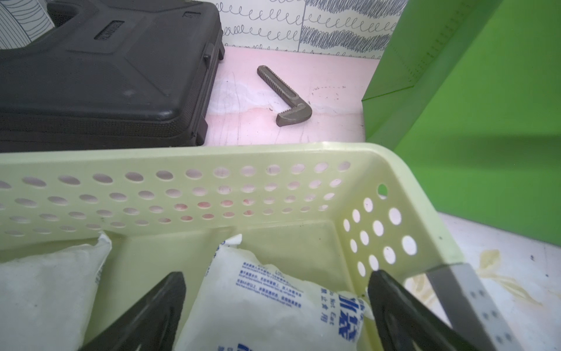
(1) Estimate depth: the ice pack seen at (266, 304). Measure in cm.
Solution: Approx. 10.6 cm.
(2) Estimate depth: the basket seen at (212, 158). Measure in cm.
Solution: Approx. 10.6 cm.
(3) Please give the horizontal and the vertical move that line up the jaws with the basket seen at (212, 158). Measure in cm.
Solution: Left by 3.5 cm and up by 4.6 cm.
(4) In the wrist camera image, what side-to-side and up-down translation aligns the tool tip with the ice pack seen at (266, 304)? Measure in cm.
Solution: Left by 0.6 cm and down by 2.0 cm.
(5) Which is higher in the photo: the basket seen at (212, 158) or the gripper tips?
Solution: The basket seen at (212, 158).
